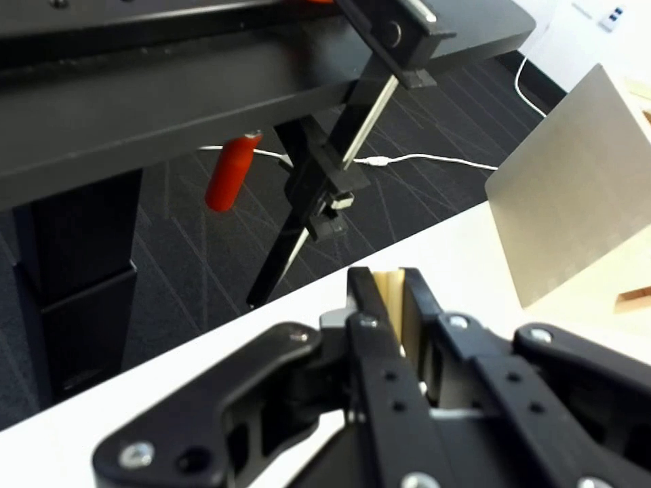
point (x=646, y=389)-point (x=253, y=271) closer to camera ... point (x=646, y=389)
est. distance point (x=646, y=389) to point (x=253, y=271) (inches) ... 47.9
further back: point (x=550, y=67) or point (x=151, y=123) ... point (x=550, y=67)
depth at point (x=128, y=276) (inches) ... 16.0
foreground pick, point (x=464, y=296) vs point (x=621, y=407) ... point (x=621, y=407)
Euclidean point (x=151, y=123)–point (x=621, y=407) (inches) ... 6.2
